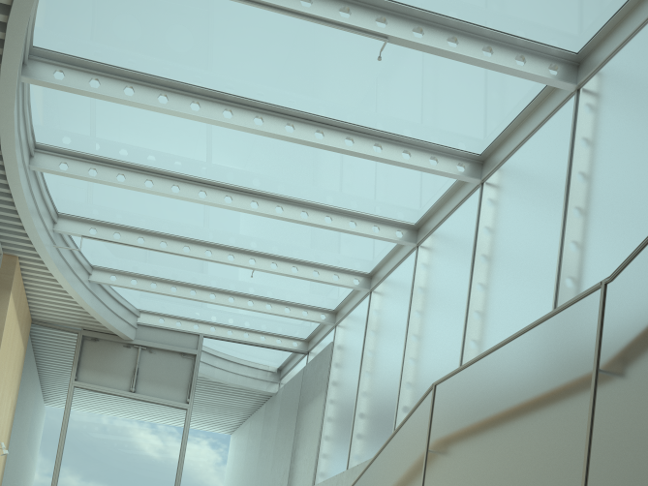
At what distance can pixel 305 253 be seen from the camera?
1173cm

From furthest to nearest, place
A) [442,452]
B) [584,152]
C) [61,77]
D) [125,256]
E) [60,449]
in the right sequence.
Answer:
[60,449] → [125,256] → [61,77] → [584,152] → [442,452]

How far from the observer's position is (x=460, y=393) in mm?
4148

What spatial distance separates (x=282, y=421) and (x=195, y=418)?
5.11 feet

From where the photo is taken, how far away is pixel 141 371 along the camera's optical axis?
1427 cm

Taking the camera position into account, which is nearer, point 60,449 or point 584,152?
point 584,152

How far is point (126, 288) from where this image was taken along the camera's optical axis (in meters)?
13.7

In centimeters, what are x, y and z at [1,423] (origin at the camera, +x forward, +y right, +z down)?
(1183, -470, 250)

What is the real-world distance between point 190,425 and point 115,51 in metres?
7.53

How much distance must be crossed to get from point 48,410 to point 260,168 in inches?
250

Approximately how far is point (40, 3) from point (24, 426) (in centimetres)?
782

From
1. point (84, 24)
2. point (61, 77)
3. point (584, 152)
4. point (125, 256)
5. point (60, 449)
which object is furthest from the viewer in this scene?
point (60, 449)

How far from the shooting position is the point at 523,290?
745 centimetres

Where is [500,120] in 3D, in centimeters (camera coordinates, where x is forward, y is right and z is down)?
(857, 165, -107)

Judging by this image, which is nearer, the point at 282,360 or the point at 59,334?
the point at 59,334

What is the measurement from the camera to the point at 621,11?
23.4 feet

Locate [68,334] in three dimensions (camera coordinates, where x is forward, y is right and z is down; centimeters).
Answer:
(1412, -429, 147)

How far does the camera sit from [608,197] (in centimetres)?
657

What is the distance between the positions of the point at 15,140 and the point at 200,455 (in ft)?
23.0

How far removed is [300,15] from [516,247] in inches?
104

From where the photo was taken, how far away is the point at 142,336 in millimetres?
14472

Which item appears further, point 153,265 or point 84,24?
point 153,265

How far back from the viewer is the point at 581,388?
10.1ft
